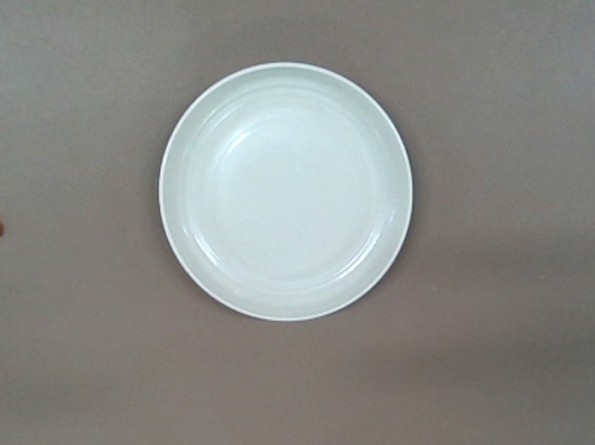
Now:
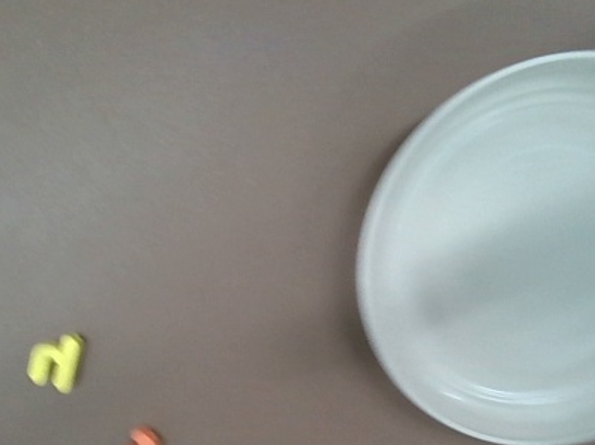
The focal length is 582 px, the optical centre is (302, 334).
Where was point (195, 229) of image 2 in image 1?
[71, 88]
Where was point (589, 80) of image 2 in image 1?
[334, 89]
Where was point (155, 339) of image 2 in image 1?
[19, 153]
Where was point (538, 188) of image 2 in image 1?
[293, 146]
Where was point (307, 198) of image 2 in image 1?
[150, 97]
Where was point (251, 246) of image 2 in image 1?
[104, 114]
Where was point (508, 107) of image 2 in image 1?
[285, 87]
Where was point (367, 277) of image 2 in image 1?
[167, 158]
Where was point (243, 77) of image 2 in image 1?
[132, 2]
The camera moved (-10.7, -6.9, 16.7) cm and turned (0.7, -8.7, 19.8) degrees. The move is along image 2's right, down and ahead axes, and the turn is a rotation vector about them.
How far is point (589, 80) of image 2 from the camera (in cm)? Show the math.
Match in image 1: (334, 89)
Lens distortion: small
Corrected for the turn = (334, 89) rotated by (-0.7, 8.7, -19.8) degrees = (337, 84)
Disparity in x = 337 − 589 = -252 px
Pixels from centre = 337 − 302 = 35 px
Depth = (focal length × move right − pixels from centre × move ahead) / disparity = (582 × (-10.7) − 35 × 16.7) / (-252) = (-6227.4 − 584.5) / (-252) = -6811.9 / (-252) = 27.0 cm
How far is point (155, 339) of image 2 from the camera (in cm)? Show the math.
Match in image 1: (19, 153)
Lens distortion: small
Corrected for the turn = (19, 153) rotated by (-0.7, 8.7, -19.8) degrees = (81, 257)
Disparity in y = 257 − 339 = -82 px
Pixels from centre = 257 − 334 = -77 px
Depth = (focal length × move down − pixels from centre × move ahead) / disparity = (582 × (-6.9) − (-77) × 16.7) / (-82) = (-4015.8 − (-1285.9)) / (-82) = -2729.9 / (-82) = 33.3 cm
